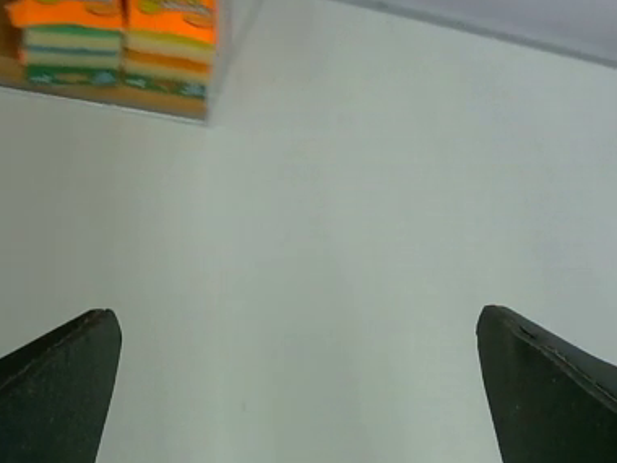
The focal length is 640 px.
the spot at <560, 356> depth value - 4.3 in
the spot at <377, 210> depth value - 22.4 in
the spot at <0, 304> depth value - 16.0 in
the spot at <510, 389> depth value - 5.0 in
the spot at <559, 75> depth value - 31.0 in
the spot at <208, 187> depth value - 20.1 in
